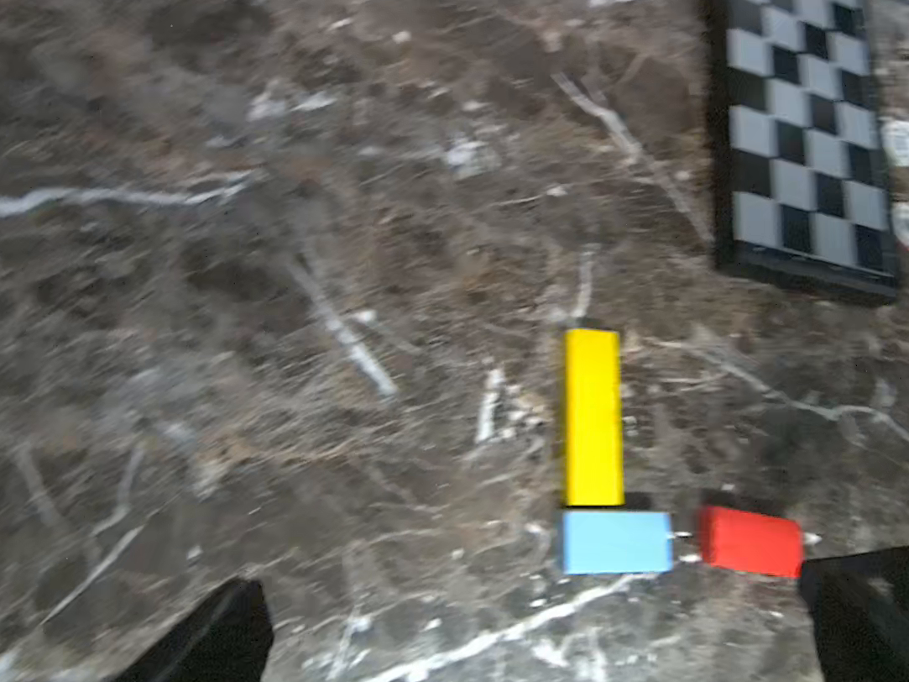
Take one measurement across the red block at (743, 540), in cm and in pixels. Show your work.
Real span ≈ 6.4 cm
Edges: (698, 532), (802, 552)
Apparent span = √((802 − 698)² + (552 − 532)²) = 106 px
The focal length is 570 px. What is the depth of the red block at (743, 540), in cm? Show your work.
Distance = focal length × real span ÷ apparent span = 570 × 6.4 ÷ 106 = 34.4 cm
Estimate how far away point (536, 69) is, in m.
0.38
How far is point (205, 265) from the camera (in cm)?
28.4
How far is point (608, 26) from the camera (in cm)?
41.3
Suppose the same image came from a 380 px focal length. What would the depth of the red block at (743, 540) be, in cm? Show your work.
Distance = focal length × real span ÷ apparent span = 380 × 6.4 ÷ 106 = 22.9 cm
